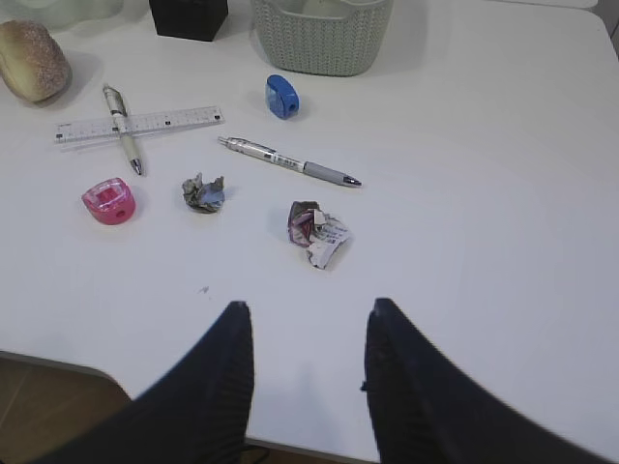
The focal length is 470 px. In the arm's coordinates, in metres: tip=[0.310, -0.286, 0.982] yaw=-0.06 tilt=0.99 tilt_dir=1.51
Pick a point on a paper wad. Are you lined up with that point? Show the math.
Paper wad: pixel (316, 233)
Spot straight below the gripper: (301, 435)
Gap right in the image ≈ 0.014 m
Gap up in the image ≈ 0.152 m
Image right, in the arm's axes = (cos(yaw), sin(yaw)) = (cos(-0.06), sin(-0.06)) = (0.998, -0.060)
Image up, in the arm's axes = (-sin(yaw), cos(yaw)) = (0.060, 0.998)
Move = gap right × image right + gap up × image up = 0.014 × (0.998, -0.060) + 0.152 × (0.060, 0.998) = (0.023, 0.151) m
New position = tip + move = (0.310, -0.286) + (0.023, 0.151) = (0.333, -0.135) m
Distance to move = √(0.023² + 0.151²) = 0.153 m
Lined up (within 0.02 m)? 0.153 ≥ 0.02, so no
